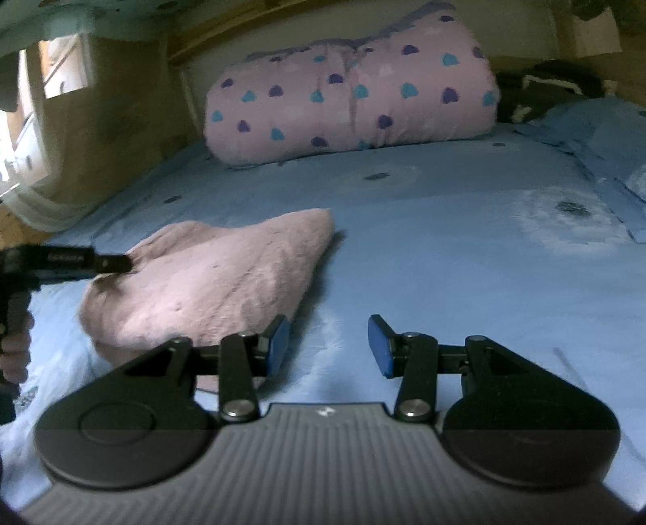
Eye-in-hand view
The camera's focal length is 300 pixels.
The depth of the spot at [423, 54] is 604 millimeters.
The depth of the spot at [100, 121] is 889 millimeters.
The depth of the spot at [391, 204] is 423 millimeters.
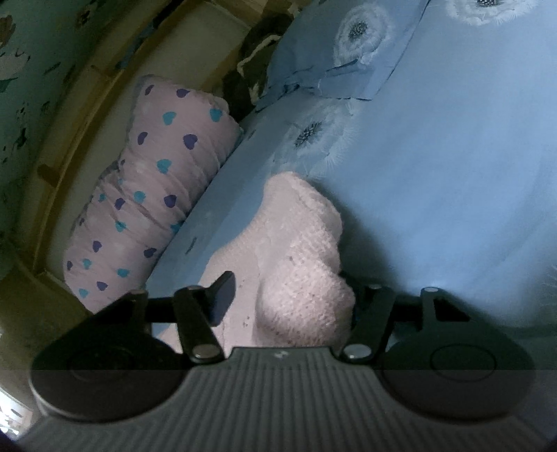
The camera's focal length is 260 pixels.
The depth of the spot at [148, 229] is 705 millimeters.
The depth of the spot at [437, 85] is 166 millimeters.
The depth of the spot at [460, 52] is 157 millimeters.
